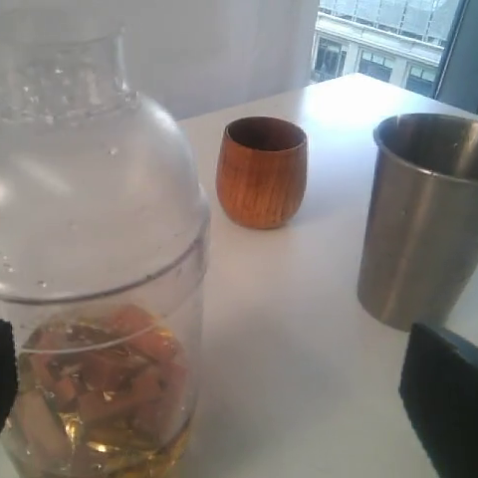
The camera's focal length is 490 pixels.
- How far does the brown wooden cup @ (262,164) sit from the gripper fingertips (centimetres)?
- Around 26.8 cm
